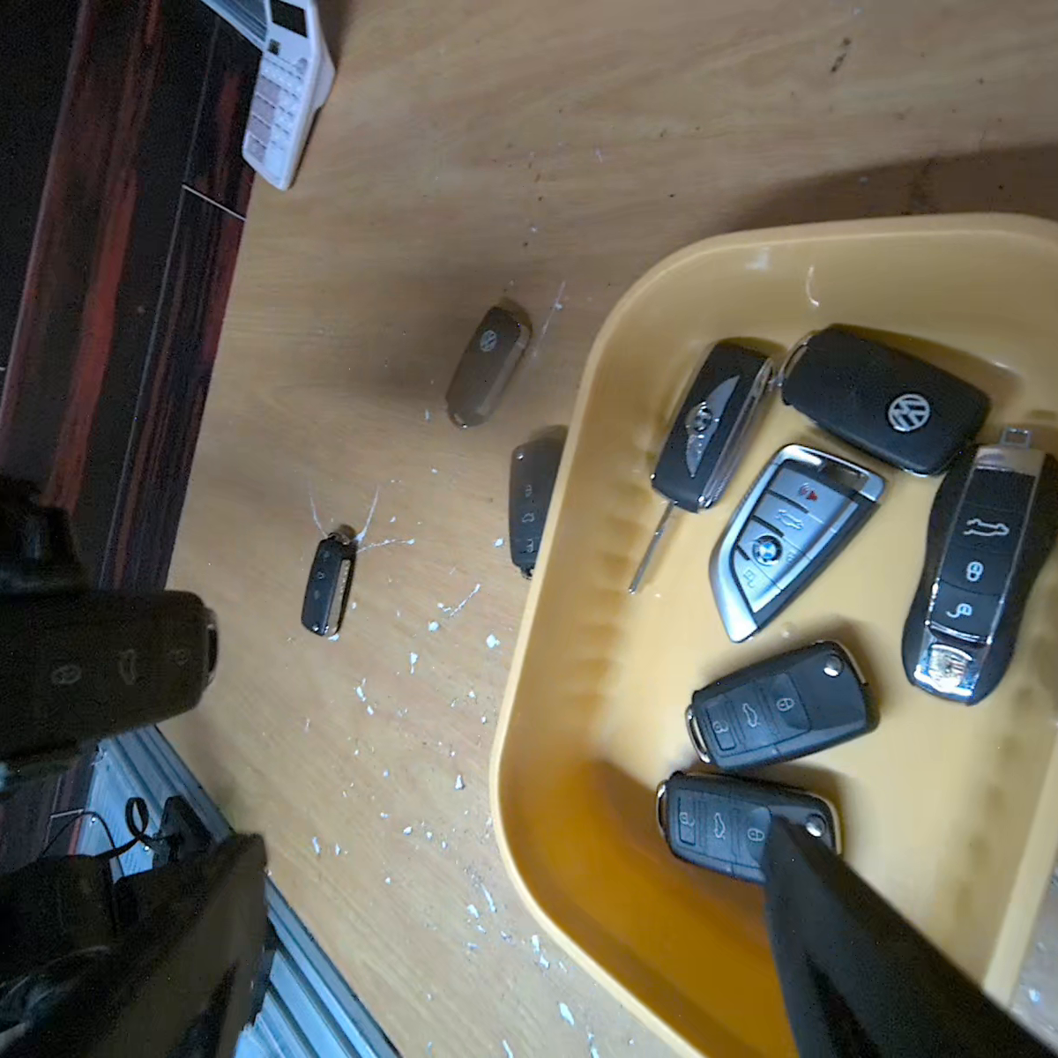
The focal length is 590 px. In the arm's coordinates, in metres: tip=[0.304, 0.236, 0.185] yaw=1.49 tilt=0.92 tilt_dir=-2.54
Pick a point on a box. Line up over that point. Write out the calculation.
Box: at (1018, 302)
Where the gripper would land: (784, 749)
Error right in the image ≈ 0.081 m
Error up in the image ≈ 0.128 m
Image right, in the arm's axes = (cos(yaw), sin(yaw)) = (cos(1.49), sin(1.49)) = (0.081, 0.997)
Image up, in the arm's axes = (-sin(yaw), cos(yaw)) = (-0.997, 0.081)
Move = error right × image right + error up × image up = 0.081 × (0.081, 0.997) + 0.128 × (-0.997, 0.081) = (-0.121, 0.091) m
Goal = tip + move = (0.304, 0.236) + (-0.121, 0.091) = (0.183, 0.327) m
Distance to move = √((-0.121)² + 0.091²) = 0.151 m
Lined up before the move (within 0.02 m)? 0.151 ≥ 0.02, so no
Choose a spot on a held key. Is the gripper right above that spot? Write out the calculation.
Held key: at (55, 677)
Where the gripper would land: (784, 749)
Error right in the image ≈ -0.091 m
Error up in the image ≈ 0.025 m
Image right, in the arm's axes = (cos(yaw), sin(yaw)) = (cos(1.49), sin(1.49)) = (0.081, 0.997)
Image up, in the arm's axes = (-sin(yaw), cos(yaw)) = (-0.997, 0.081)
Move = error right × image right + error up × image up = -0.091 × (0.081, 0.997) + 0.025 × (-0.997, 0.081) = (-0.032, -0.089) m
Goal = tip + move = (0.304, 0.236) + (-0.032, -0.089) = (0.272, 0.147) m
Distance to move = √((-0.032)² + (-0.089)²) = 0.095 m
Lined up (within 0.02 m)? 0.095 ≥ 0.02, so no
